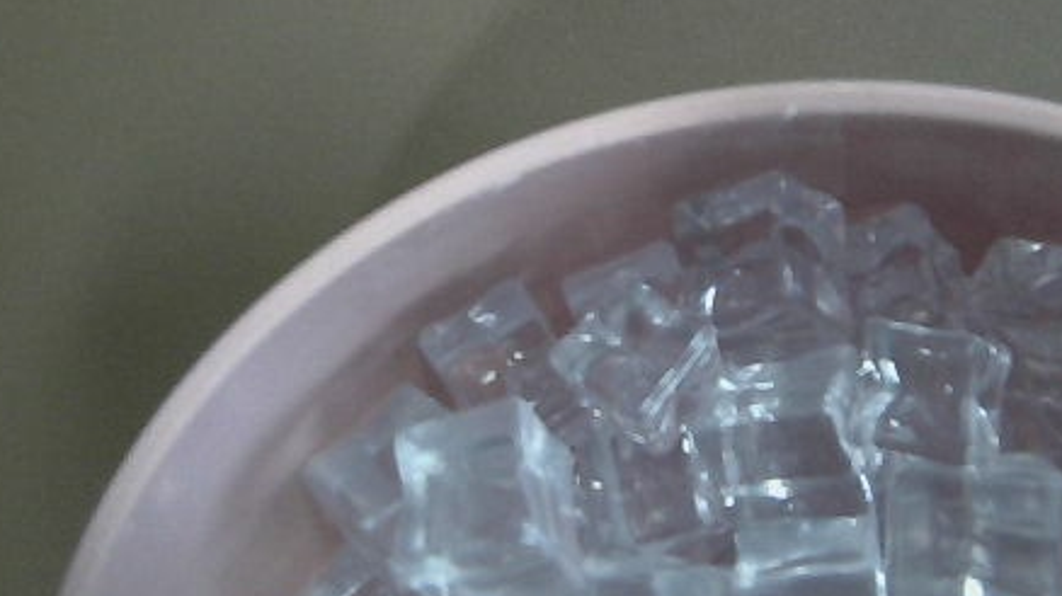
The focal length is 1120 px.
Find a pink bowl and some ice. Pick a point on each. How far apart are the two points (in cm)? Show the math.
Pink bowl: at (204, 541), depth ≈ 16.3 cm
Ice: at (483, 534), depth ≈ 15.7 cm
Difference across the image ≈ 4.1 cm
Depth difference = 16.3 - 15.7 = 0.6 cm
Total distance = √(difference across the image² + depth difference²) = √(4.1² + 0.6²) = 4.1 cm
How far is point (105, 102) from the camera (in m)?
0.227
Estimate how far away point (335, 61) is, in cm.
22.3
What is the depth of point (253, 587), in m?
0.183
